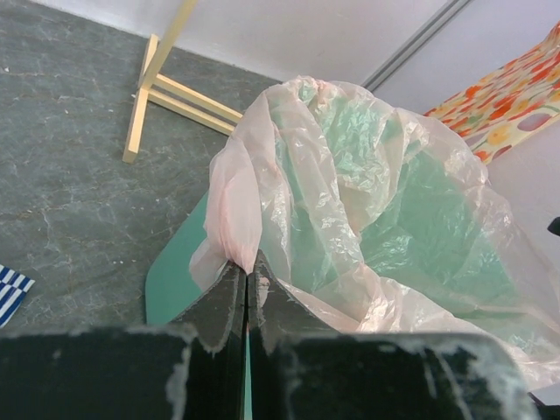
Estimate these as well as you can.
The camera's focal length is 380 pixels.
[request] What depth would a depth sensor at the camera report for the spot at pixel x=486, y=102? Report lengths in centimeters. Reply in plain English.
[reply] Seen from the camera, the spot at pixel x=486, y=102 lies at a depth of 60.6 centimeters.
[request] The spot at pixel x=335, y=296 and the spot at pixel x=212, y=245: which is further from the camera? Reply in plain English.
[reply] Between the spot at pixel x=335, y=296 and the spot at pixel x=212, y=245, the object deeper in the scene is the spot at pixel x=335, y=296.
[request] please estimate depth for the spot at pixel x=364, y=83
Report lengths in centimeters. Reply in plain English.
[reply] Measured from the camera, the spot at pixel x=364, y=83 is 102.2 centimeters away.
